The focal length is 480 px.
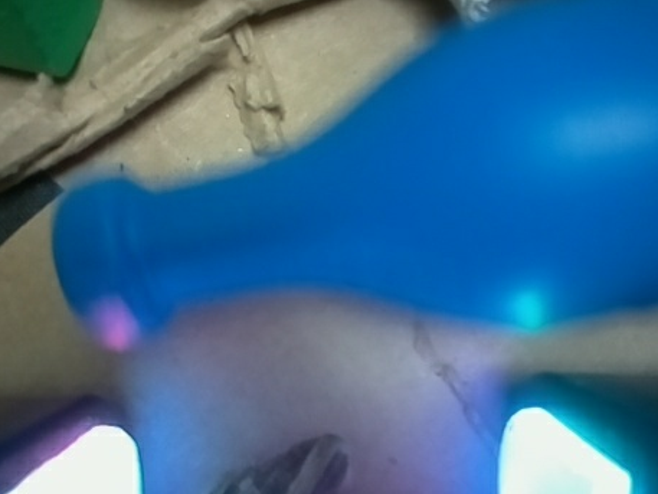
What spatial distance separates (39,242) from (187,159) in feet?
0.08

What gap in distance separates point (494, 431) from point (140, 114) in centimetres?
6.5

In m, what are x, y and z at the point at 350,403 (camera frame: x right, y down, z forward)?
(0.003, 0.021, 0.064)

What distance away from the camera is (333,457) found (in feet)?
0.21

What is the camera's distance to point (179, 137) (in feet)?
0.21

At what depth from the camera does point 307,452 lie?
63 millimetres

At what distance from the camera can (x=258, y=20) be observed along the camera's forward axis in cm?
6.6

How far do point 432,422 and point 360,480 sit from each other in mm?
12

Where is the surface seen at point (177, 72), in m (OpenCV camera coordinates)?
(-0.019, -0.023, 0.060)

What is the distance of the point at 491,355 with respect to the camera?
2.57 inches

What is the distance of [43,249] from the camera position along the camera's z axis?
61 millimetres

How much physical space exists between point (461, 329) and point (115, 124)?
53 mm

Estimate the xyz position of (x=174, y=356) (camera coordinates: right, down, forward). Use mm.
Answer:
(-21, 15, 62)

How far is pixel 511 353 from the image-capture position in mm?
66

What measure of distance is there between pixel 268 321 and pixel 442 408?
0.03 m

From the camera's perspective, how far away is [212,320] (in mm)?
63

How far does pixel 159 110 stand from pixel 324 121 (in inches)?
0.90

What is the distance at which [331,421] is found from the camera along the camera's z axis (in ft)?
0.21
